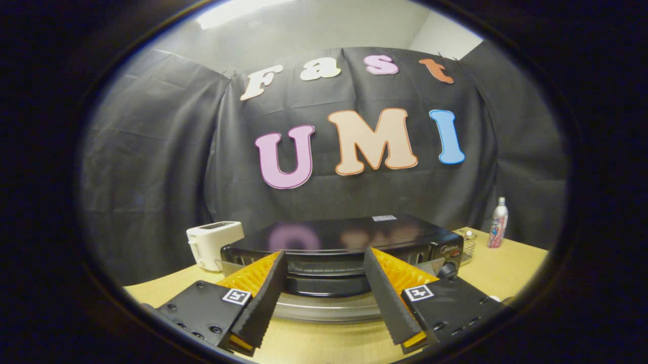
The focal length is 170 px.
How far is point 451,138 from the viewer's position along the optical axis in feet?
1.935

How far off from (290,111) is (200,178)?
0.633m

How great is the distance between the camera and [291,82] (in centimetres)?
74.5

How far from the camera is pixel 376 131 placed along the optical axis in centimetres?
64.0

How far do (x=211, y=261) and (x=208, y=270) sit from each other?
67 millimetres

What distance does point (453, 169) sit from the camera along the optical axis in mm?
592

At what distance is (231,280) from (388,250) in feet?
0.538

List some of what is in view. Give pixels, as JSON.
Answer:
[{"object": "plain white wall", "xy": [324, 31]}, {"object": "pale wooden bench", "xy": [512, 263]}, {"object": "draped black cloth wall", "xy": [151, 167]}, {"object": "bright ceiling light panel", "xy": [228, 13]}]

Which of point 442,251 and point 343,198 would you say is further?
point 343,198

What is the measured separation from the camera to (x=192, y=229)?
40.1 cm

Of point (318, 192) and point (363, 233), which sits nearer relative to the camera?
point (363, 233)

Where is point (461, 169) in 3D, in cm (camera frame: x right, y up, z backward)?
(62.6, 10.5, -58.4)

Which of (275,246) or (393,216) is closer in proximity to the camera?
(275,246)

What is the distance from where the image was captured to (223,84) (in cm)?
80.0

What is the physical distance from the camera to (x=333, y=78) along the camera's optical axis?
69.6 centimetres

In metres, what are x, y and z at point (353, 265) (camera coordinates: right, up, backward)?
(0.030, -0.103, -0.172)

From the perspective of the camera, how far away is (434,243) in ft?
0.530

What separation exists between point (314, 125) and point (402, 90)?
50.1cm
